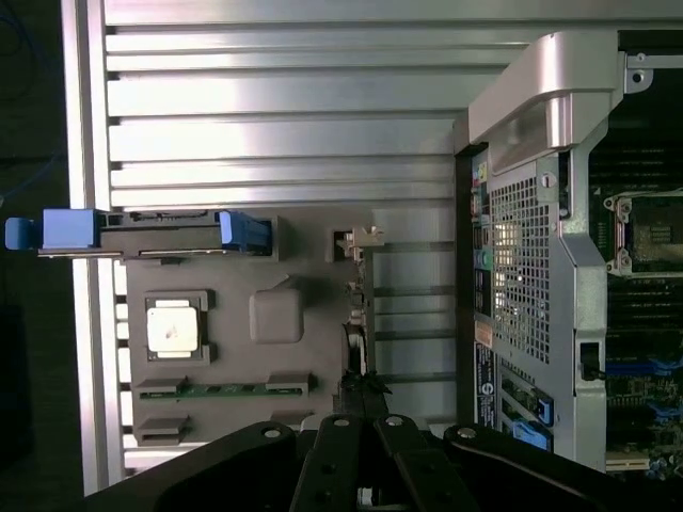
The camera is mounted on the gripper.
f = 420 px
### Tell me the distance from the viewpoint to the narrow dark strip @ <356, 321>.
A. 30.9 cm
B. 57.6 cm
A

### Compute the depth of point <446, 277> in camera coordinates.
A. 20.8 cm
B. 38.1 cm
B

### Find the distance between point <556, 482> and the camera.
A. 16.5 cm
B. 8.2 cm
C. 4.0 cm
B

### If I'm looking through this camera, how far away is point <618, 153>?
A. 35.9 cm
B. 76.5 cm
A

